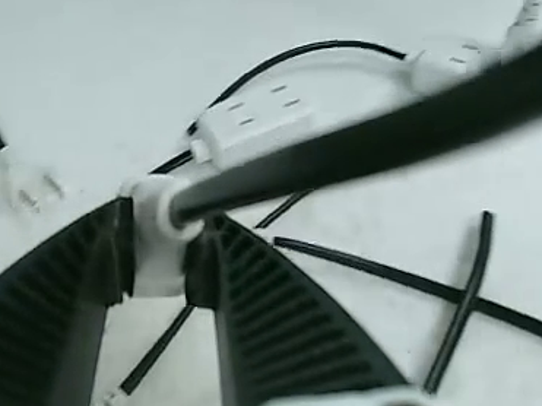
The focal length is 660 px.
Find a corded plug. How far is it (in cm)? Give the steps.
Position in the image: (29, 186)
Endpoints: (5, 196), (40, 166)
Size in the image = √((40 - 5)² + (196 - 166)²) = 46 px
Actual size ≈ 2.0 cm
Depth = focal length × actual size / size in the image = 660 × 2.0 / 46 = 28.7 cm
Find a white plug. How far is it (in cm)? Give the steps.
Position in the image: (266, 119)
Endpoints: (191, 147), (307, 102)
Size in the image = √((307 - 191)² + (147 - 102)²) = 124 px
Actual size ≈ 5.6 cm
Depth = focal length × actual size / size in the image = 660 × 5.6 / 124 = 29.8 cm
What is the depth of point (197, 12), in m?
0.410
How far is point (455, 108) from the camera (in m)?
0.062
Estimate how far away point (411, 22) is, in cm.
37.0
